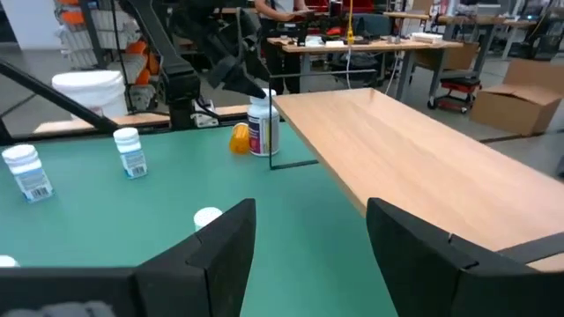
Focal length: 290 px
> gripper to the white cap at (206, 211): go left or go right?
Left!
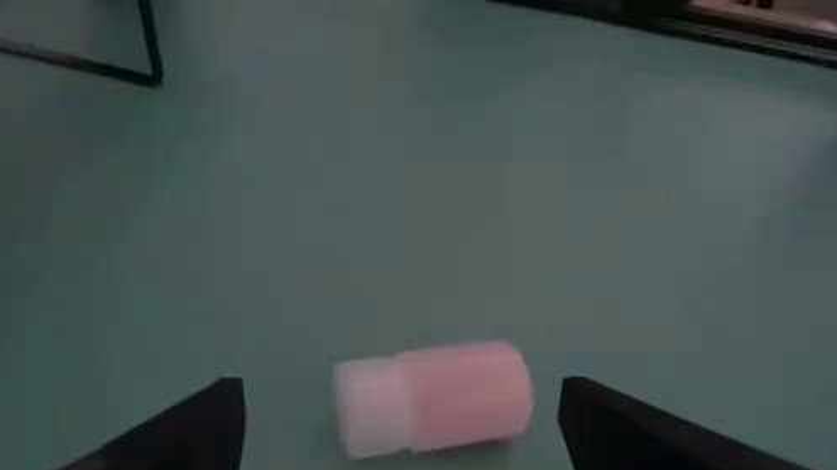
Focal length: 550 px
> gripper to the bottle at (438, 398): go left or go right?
Right!
